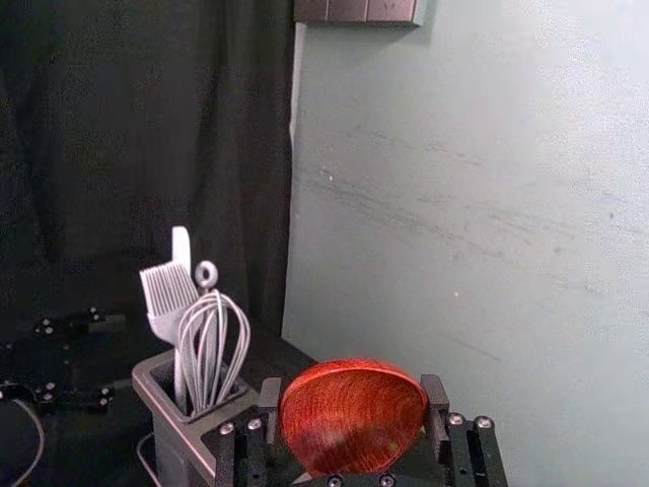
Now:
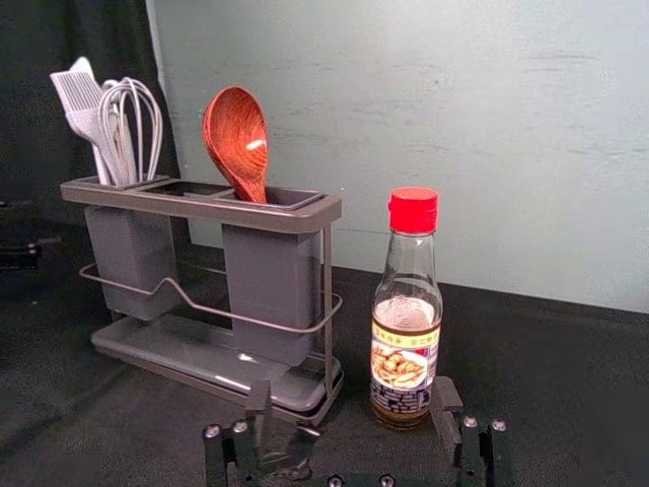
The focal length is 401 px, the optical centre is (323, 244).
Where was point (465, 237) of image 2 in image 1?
[598, 402]
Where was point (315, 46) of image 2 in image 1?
[464, 134]
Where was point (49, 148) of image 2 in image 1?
[173, 186]
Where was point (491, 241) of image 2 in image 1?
[634, 421]
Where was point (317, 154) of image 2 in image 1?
[437, 249]
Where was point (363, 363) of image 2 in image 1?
out of view
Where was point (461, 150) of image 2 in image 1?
[622, 304]
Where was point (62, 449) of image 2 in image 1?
out of view
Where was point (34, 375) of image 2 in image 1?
out of view
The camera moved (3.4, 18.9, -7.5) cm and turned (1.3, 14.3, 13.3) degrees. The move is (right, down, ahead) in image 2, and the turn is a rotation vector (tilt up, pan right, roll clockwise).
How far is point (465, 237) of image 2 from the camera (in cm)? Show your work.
Match in image 1: (598, 402)
Lens distortion: small
With the camera's turn undone = (598, 402) rotated by (-1.3, -14.3, -13.3) degrees = (497, 342)
Disparity in y = 342 - 237 = 105 px
Pixels from centre = 342 - 244 = 98 px
Depth = (focal length * move down - pixels from centre * move ahead) / disparity = (401 * 18.9 - 98 * (-7.5)) / 105 = (7578.9 - (-735)) / 105 = 8313.9 / 105 = 79.2 cm
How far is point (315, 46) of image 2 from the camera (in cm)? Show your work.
Match in image 1: (464, 134)
Lens distortion: small
With the camera's turn undone = (464, 134) rotated by (-1.3, -14.3, -13.3) degrees = (333, 132)
Disparity in y = 132 - 46 = 86 px
Pixels from centre = 132 - 244 = -112 px
Depth = (focal length * move down - pixels from centre * move ahead) / disparity = (401 * 18.9 - (-112) * (-7.5)) / 86 = (7578.9 - 840) / 86 = 6738.9 / 86 = 78.4 cm
